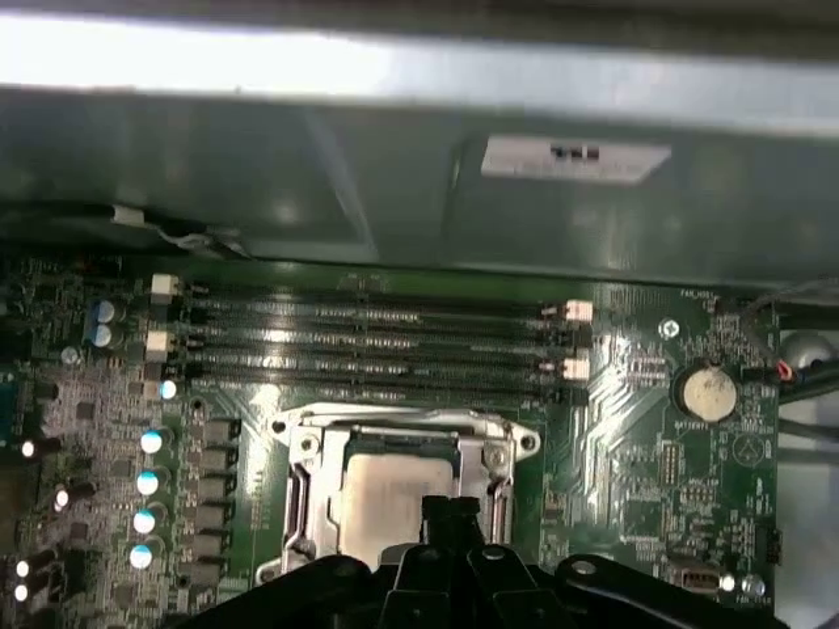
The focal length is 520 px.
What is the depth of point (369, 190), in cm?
11.4
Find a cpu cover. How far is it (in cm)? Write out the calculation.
Pixel: (304, 465)
Edge pixels: (286, 486), (514, 496)
Apparent size = sqrt((514 - 286)**2 + (496 - 486)**2) = 228 px
Physical size ~ 8.3 cm
Depth = focal length * physical size / apparent size = 520 * 8.3 / 228 = 18.9 cm
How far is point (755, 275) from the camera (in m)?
0.178
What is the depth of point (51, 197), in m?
0.141
